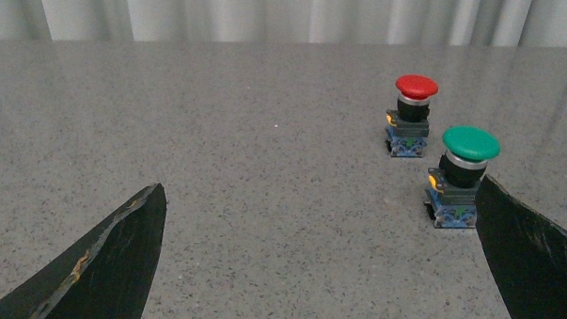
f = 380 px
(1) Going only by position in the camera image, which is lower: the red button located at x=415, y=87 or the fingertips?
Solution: The fingertips.
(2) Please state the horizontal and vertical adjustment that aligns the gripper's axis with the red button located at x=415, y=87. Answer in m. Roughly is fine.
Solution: 0.12 m to the right, then 0.08 m down.
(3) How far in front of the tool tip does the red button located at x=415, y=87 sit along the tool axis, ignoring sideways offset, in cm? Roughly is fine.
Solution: 23 cm.
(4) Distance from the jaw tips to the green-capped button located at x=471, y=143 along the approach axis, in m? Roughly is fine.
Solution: 0.14 m.
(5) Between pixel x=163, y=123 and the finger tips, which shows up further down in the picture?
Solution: The finger tips.
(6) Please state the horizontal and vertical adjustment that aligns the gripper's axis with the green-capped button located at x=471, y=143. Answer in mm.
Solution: 128 mm to the right, then 82 mm down.
